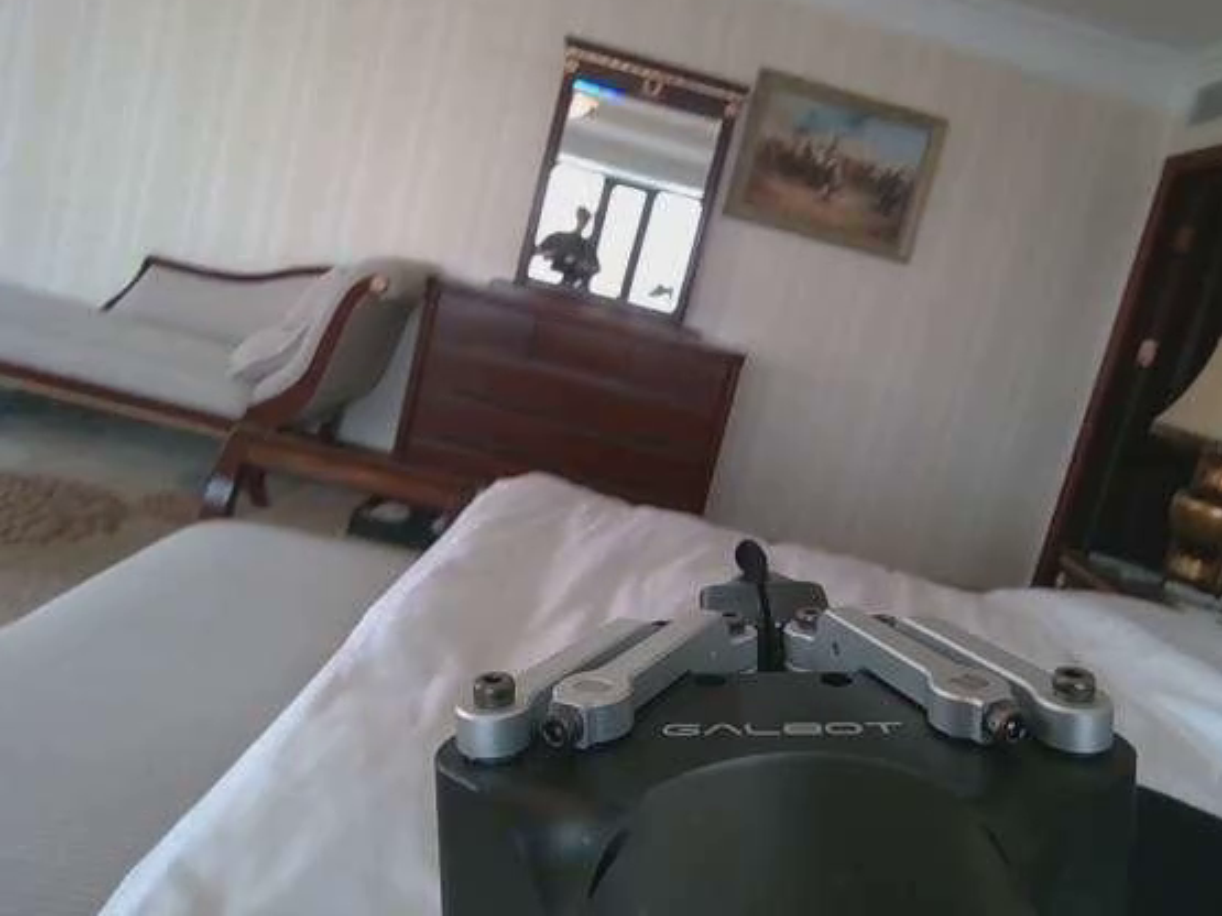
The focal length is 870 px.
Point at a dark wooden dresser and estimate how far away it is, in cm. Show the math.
Location: (531, 377)
Endpoints: (412, 366), (722, 431)
Size in pixels = sqrt((722 - 412)^2 + (431 - 366)^2) = 317 px
Actual size: about 113.0 cm
Distance from the camera = focal length * actual size / size in pixels = 870 * 113.0 / 317 = 310.1 cm
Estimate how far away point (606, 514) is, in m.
1.559
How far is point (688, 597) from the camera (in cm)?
123.8
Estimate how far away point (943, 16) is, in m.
3.493
